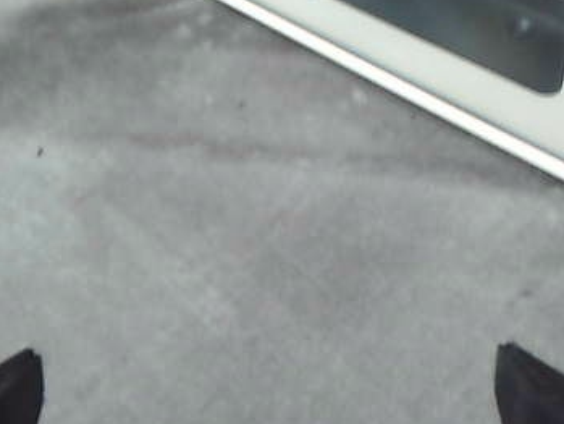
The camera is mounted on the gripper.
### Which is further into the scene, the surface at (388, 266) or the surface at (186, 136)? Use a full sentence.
Comparing how far the surface at (388, 266) and the surface at (186, 136) are from the camera, the farther is the surface at (186, 136).

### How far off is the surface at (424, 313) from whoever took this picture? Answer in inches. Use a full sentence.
The surface at (424, 313) sits 13.5 inches from the camera.

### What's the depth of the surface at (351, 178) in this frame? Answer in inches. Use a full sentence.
The range from the camera to the surface at (351, 178) is 15.2 inches.

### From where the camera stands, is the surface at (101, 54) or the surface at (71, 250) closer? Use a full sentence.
Out of the surface at (101, 54) and the surface at (71, 250), closest to the camera is the surface at (71, 250).

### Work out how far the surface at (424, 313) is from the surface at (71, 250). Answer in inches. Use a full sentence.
Measured point to point, the surface at (424, 313) and the surface at (71, 250) are 7.4 inches apart.

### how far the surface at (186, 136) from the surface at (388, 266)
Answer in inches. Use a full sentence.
Between the surface at (186, 136) and the surface at (388, 266), the distance is 5.6 inches.

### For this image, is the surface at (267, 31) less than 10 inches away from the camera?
Nope

